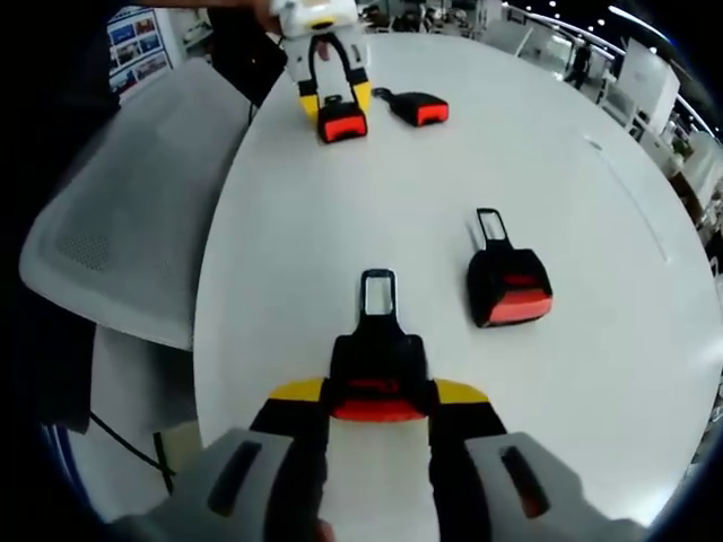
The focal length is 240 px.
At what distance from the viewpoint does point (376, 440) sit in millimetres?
108

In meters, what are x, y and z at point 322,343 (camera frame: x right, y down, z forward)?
(-0.027, 0.040, 0.135)

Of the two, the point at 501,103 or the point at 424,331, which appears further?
the point at 501,103

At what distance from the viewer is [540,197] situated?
0.17m

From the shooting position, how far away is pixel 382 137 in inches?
8.88

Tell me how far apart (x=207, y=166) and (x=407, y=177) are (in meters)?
0.26

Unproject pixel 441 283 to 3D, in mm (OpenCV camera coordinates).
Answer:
(45, 5, 146)

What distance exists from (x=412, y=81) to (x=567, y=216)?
13.72 inches

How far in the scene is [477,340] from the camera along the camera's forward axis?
127 mm

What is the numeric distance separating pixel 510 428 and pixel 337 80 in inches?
21.90

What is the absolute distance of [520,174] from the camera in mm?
188

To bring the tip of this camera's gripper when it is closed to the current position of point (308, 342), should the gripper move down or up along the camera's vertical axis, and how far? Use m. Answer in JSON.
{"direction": "up", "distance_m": 0.022}

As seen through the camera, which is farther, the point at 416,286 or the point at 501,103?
the point at 501,103

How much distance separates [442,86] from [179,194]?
1.415ft

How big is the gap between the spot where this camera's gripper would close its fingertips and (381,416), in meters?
0.03

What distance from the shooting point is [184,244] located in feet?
0.62

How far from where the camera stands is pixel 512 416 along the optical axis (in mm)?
103

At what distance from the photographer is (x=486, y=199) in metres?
0.17

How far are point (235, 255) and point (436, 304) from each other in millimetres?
156

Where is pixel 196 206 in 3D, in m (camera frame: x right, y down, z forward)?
(-0.200, -0.081, 0.214)

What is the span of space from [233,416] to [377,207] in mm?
183

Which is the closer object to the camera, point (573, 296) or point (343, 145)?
point (573, 296)

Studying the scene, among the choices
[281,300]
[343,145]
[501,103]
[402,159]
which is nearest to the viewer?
[281,300]

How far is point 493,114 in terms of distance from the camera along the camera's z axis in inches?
9.86

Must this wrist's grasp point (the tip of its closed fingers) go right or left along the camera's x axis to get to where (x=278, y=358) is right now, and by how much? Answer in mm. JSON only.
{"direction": "left", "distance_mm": 60}

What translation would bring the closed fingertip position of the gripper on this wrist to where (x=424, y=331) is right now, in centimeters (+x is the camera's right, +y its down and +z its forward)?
(2.8, -3.0, 0.8)

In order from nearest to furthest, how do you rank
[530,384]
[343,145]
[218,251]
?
[530,384] < [218,251] < [343,145]
